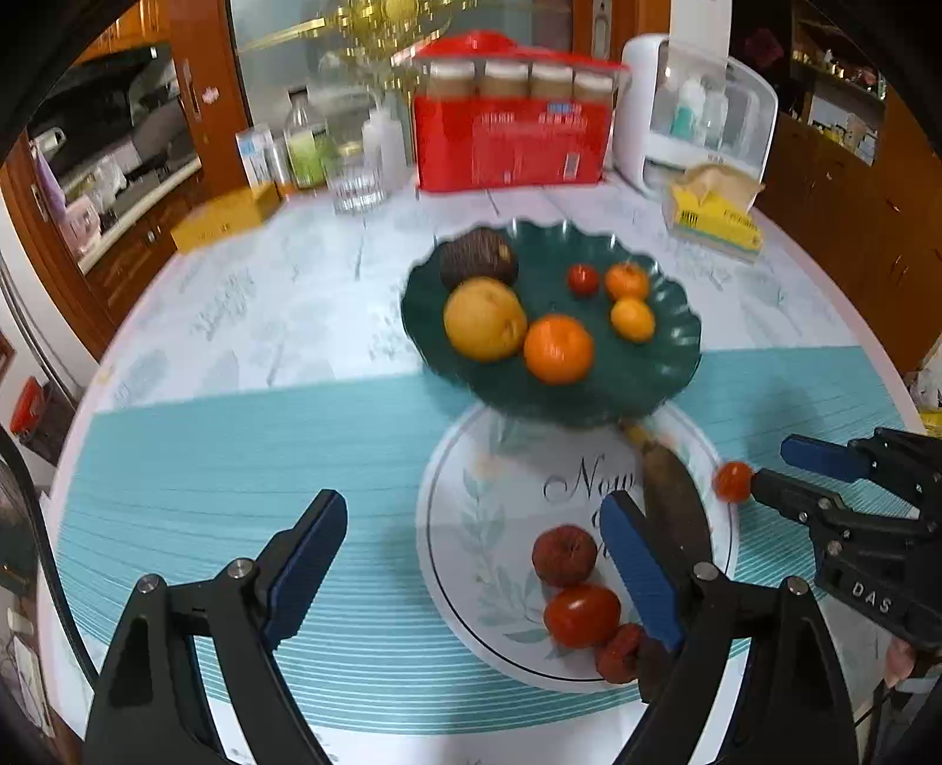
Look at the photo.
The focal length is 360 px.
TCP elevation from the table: 6.9 centimetres.
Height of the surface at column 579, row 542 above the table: 2.4 centimetres.
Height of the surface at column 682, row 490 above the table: 3.0 centimetres.
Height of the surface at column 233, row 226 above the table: 1.6 centimetres.
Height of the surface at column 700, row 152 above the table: 10.8 centimetres.
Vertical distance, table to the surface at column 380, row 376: 0.0 centimetres.
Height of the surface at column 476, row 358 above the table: 1.8 centimetres.
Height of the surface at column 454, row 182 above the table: 2.1 centimetres.
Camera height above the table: 19.5 centimetres.
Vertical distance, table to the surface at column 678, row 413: 0.0 centimetres.
